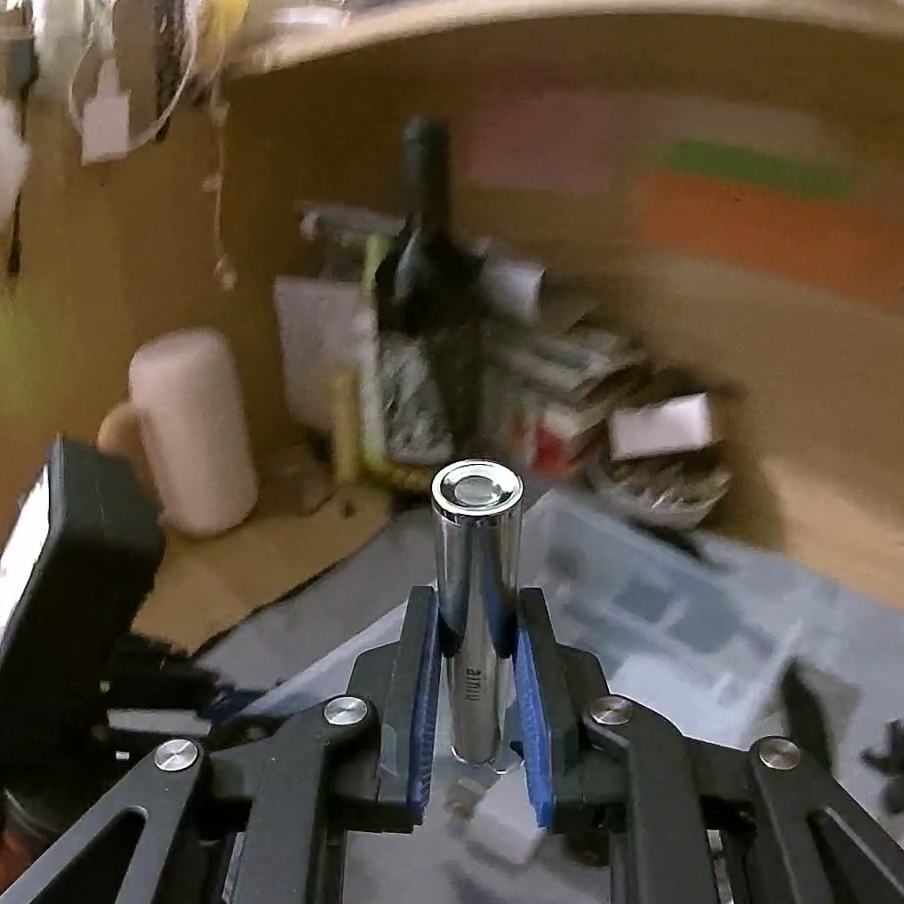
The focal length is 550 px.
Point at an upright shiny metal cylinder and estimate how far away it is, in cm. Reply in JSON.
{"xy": [476, 587], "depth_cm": 10.0}
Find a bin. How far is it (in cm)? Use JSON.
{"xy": [663, 596], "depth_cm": 28.2}
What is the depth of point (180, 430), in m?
0.35
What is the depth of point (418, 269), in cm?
31.7
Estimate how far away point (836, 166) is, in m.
0.27
